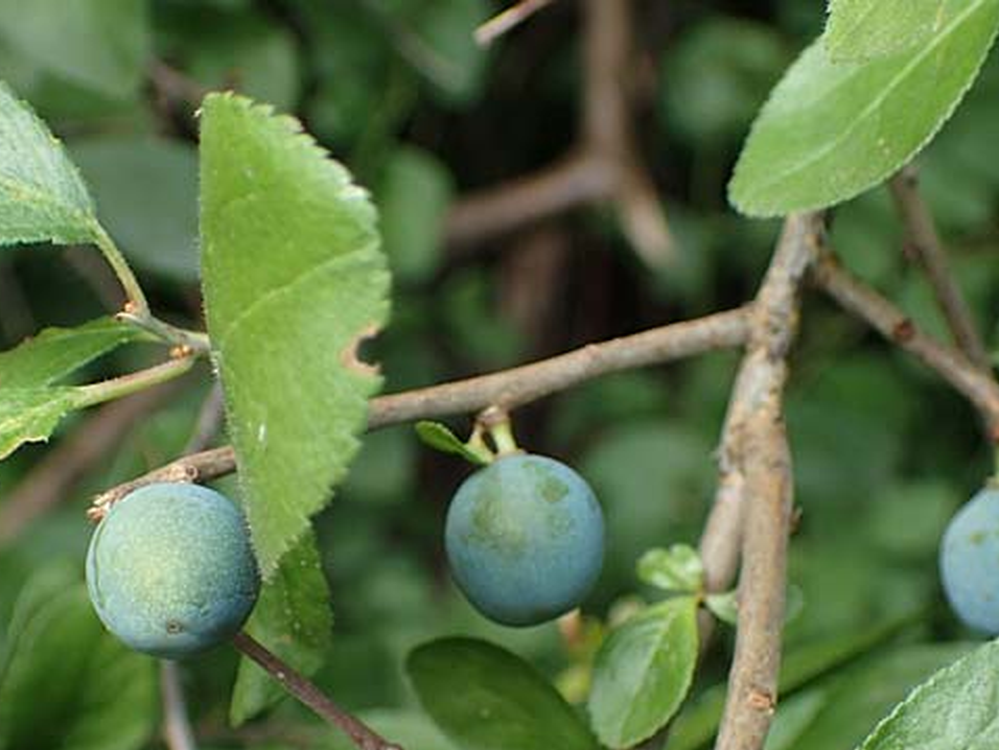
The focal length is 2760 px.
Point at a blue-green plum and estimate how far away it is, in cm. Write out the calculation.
Pixel: (172, 569)
Opposite edges: (164, 483), (180, 657)
Apparent size = sqrt((180 - 164)^2 + (657 - 483)^2) = 175 px
Actual size: about 1.2 cm
Depth = focal length * actual size / apparent size = 2760 * 1.2 / 175 = 18.9 cm
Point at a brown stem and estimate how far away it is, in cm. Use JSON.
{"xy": [753, 604], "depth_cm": 19.8}
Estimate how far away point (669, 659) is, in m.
0.21
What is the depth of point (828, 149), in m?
0.21
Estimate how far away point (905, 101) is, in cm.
20.7
